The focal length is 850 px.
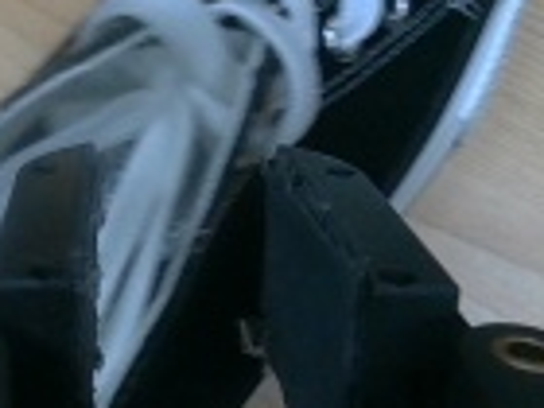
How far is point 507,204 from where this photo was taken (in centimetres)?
22.4

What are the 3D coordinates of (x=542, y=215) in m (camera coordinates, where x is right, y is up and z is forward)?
(0.064, -0.003, 0.225)

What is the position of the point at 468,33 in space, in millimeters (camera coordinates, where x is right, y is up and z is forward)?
(37, 34, 177)

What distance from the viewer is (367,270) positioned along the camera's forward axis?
82 mm

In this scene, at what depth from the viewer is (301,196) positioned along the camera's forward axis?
97 mm

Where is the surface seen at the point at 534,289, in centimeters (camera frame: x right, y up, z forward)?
(6.0, -2.0, 21.7)

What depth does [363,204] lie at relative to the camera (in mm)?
95

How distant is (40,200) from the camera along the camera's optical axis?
0.089m

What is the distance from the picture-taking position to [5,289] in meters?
0.074

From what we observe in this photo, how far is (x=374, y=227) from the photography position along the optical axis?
0.090 m

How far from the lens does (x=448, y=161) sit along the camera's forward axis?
8.88 inches

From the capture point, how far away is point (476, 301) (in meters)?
0.214
